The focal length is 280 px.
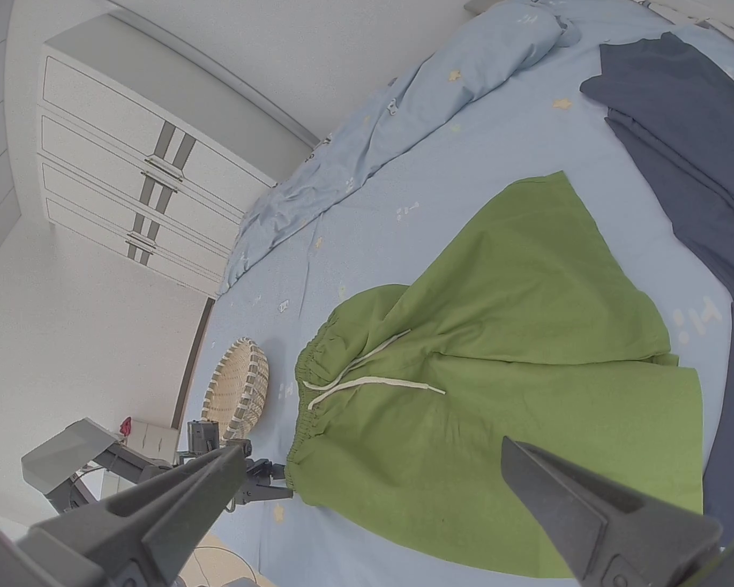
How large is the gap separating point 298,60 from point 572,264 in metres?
1.691

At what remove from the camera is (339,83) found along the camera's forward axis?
1.352m

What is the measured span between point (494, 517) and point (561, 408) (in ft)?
0.390

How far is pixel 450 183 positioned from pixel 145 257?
2.381 meters

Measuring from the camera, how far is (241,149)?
4.114 ft

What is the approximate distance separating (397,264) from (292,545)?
50.5cm

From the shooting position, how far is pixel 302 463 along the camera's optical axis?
1.177ft

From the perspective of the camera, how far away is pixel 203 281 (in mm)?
2150

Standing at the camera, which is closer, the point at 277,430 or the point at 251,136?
the point at 277,430

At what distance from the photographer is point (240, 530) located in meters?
0.433

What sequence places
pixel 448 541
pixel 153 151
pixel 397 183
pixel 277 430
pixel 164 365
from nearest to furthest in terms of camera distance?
1. pixel 448 541
2. pixel 277 430
3. pixel 397 183
4. pixel 153 151
5. pixel 164 365

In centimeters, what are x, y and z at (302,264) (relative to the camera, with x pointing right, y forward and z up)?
(-17.2, 73.5, 7.8)

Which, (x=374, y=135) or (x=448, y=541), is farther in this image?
(x=374, y=135)

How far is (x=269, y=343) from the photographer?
0.679 metres

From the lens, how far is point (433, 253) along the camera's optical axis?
1.367 feet

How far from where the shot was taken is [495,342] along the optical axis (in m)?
0.259

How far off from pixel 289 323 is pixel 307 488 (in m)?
0.393

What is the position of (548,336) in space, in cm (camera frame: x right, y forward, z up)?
(16.9, 22.7, -3.8)

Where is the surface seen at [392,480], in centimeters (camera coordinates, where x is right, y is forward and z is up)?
(3.0, 27.8, -21.4)

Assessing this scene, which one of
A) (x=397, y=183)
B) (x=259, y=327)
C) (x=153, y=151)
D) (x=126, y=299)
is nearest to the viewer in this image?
(x=397, y=183)

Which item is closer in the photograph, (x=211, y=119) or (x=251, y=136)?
(x=211, y=119)

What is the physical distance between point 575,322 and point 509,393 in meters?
0.090

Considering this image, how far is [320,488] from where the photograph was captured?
0.311 meters
